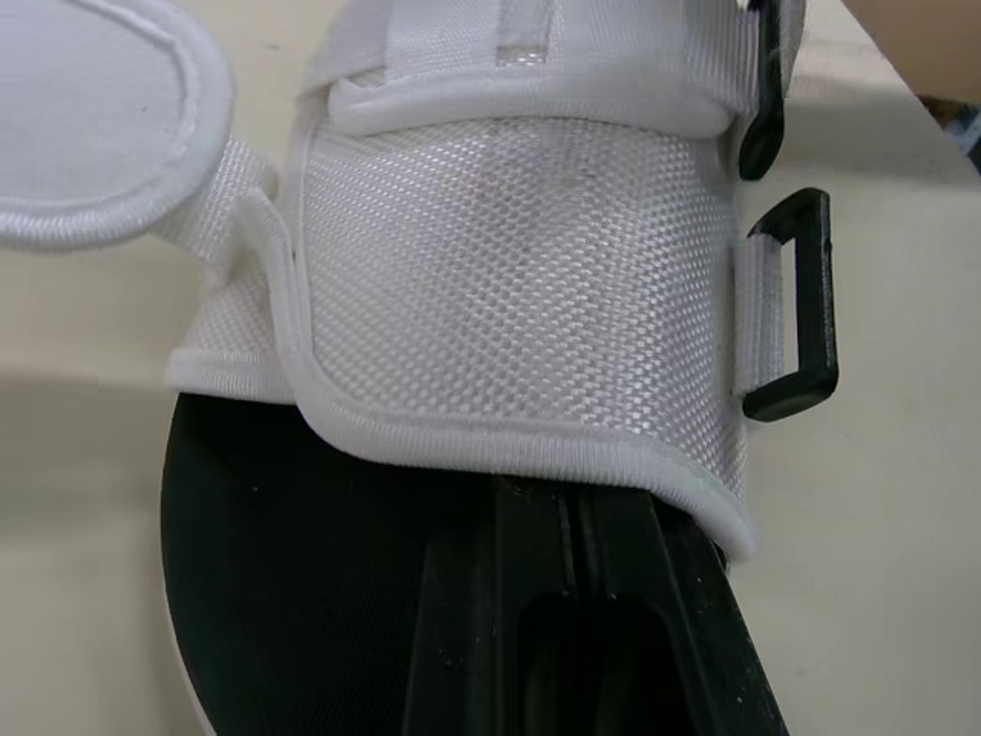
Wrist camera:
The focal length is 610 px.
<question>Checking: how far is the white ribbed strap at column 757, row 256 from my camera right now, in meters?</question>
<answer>0.091 meters, roughly.</answer>
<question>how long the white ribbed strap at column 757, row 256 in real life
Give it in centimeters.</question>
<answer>I'd put the white ribbed strap at column 757, row 256 at 2.3 centimeters.</answer>
